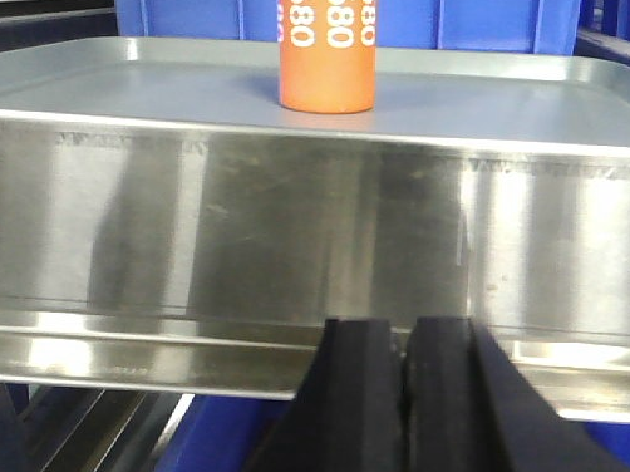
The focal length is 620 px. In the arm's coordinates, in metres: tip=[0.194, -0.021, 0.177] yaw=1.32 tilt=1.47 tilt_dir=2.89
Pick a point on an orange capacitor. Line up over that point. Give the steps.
Orange capacitor: at (328, 16)
Spot straight below the gripper: (397, 346)
Gap right in the picture ≈ -0.028 m
Gap up in the picture ≈ 0.183 m
Picture right, in the arm's axes = (cos(yaw), sin(yaw)) = (cos(1.32), sin(1.32)) = (0.248, 0.969)
Picture up, in the arm's axes = (-sin(yaw), cos(yaw)) = (-0.969, 0.248)
Move = gap right × picture right + gap up × picture up = -0.028 × (0.248, 0.969) + 0.183 × (-0.969, 0.248) = (-0.184, 0.018) m
New position = tip + move = (0.194, -0.021) + (-0.184, 0.018) = (0.010, -0.003) m
Length of the move = √((-0.184)² + 0.018²) = 0.185 m
Lined up already (within 0.02 m)? 0.185 ≥ 0.02, so no
